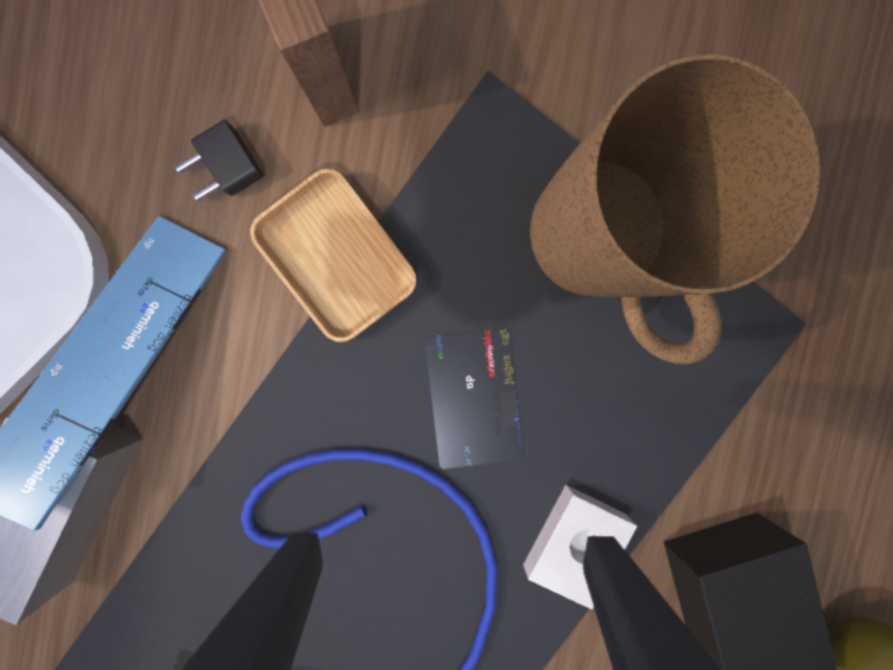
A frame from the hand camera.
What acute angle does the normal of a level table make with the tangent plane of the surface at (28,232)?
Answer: 90°
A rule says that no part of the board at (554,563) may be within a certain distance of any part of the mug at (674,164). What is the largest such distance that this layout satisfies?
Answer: 99 mm
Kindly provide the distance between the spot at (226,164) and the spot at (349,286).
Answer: 98 mm
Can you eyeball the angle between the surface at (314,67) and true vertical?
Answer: 0°
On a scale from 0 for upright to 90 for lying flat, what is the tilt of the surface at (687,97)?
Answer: 0°
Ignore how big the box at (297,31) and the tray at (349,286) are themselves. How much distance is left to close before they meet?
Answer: 30 mm
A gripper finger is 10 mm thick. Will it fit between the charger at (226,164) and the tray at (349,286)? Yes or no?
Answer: yes
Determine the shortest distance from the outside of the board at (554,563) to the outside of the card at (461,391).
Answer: 35 mm
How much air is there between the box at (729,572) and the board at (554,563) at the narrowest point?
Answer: 34 mm
